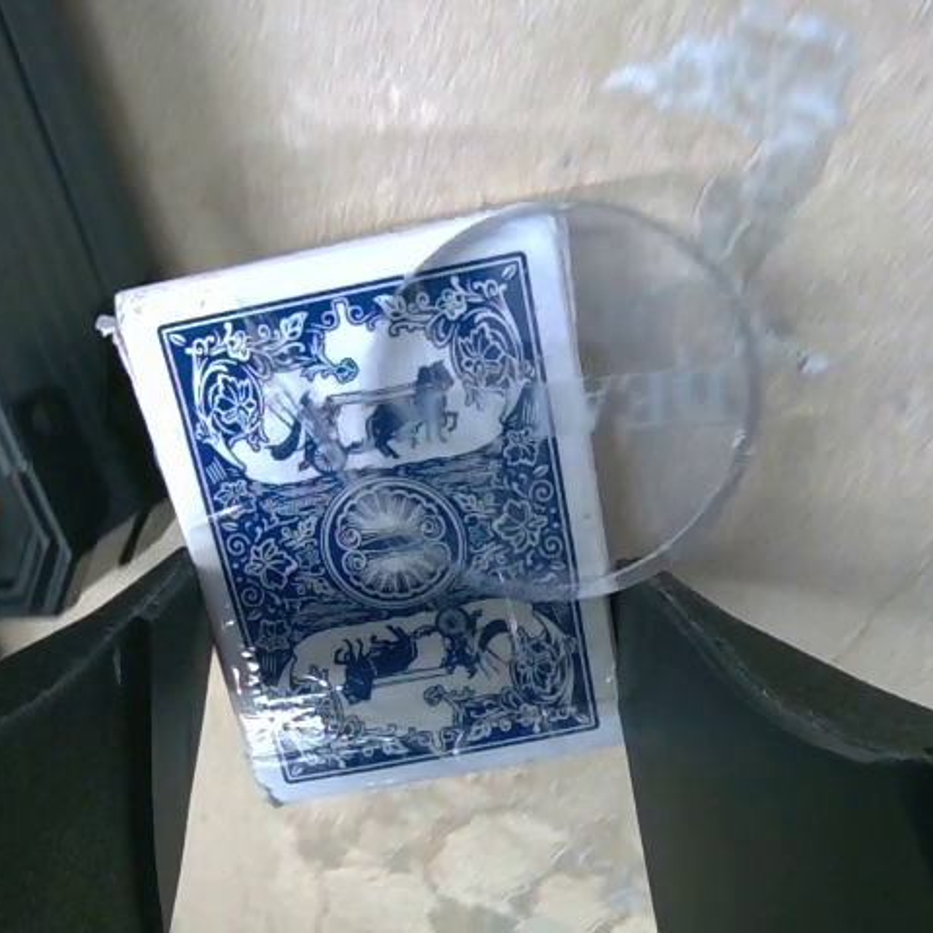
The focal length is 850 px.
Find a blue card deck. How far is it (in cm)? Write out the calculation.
Pixel: (376, 477)
Edge pixels: (331, 247), (434, 774)
Size in pixels = sqrt((434 - 331)^2 + (774 - 247)^2) = 537 px
Physical size: about 8.5 cm
Depth = focal length * physical size / size in pixels = 850 * 8.5 / 537 = 13.5 cm
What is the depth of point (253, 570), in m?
0.132
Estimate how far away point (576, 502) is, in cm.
12.5
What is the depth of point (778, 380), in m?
0.135
